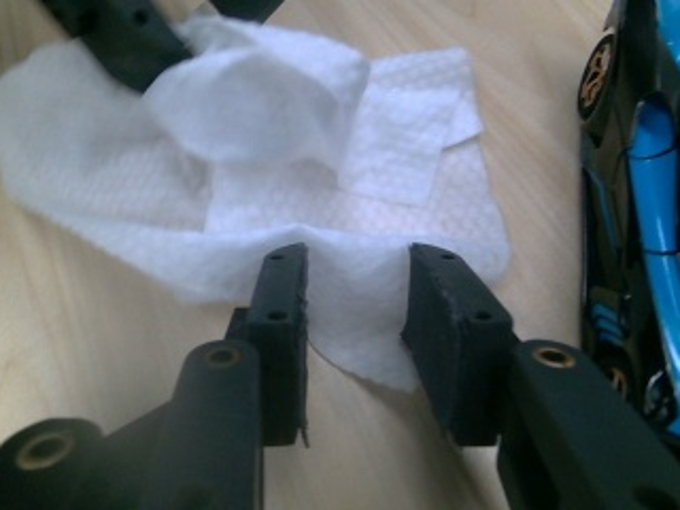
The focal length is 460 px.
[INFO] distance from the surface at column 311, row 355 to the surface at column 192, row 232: 40 mm.
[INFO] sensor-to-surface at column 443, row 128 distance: 137 mm.
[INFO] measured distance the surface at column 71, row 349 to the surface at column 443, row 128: 119 mm.
